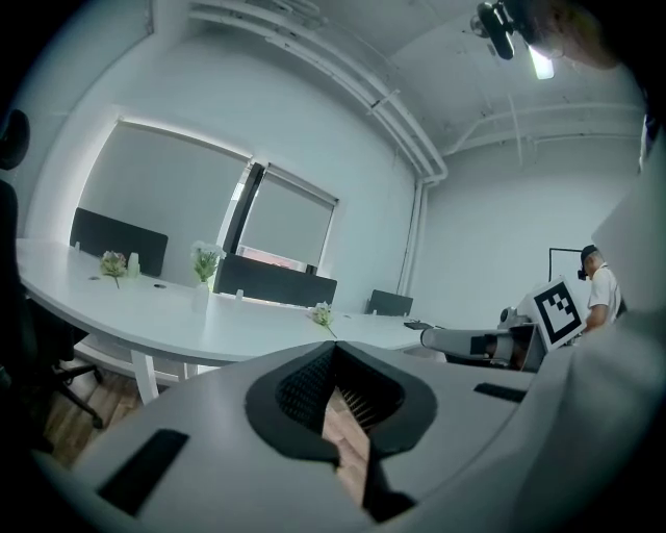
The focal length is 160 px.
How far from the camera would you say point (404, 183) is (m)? Around 1.78 m.
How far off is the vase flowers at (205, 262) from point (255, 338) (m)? Around 0.35 m.
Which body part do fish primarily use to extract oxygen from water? Fish primarily use their gills to extract oxygen from water.
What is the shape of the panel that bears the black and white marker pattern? Approximately square
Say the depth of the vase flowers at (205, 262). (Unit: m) Around 0.52 m.
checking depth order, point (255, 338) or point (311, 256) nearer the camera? Point (255, 338).
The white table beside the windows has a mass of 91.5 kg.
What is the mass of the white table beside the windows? 91.5 kg
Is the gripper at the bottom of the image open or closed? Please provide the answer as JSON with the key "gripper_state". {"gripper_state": "open"}
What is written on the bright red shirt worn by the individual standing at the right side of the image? The shirt worn by the individual at the right is white, not bright red.
